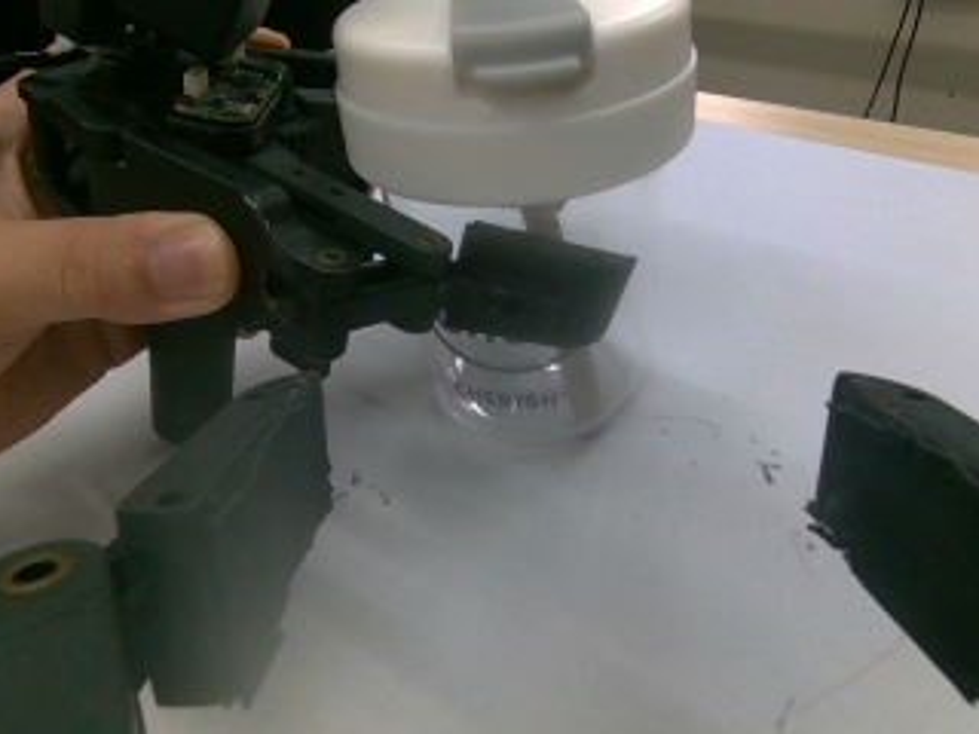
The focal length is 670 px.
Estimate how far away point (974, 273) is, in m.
0.248
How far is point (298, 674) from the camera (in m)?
0.151
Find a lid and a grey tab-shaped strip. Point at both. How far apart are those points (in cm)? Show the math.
Lid: at (515, 102), depth ~ 12.1 cm
Grey tab-shaped strip: at (521, 38), depth ~ 11.6 cm
Offset across the image ~ 0.9 cm
Depth offset = 12.1 - 11.6 = 0.5 cm
Total distance = sqrt(offset across the image**2 + depth offset**2) = sqrt(0.9**2 + 0.5**2) = 1.0 cm
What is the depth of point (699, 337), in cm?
23.2
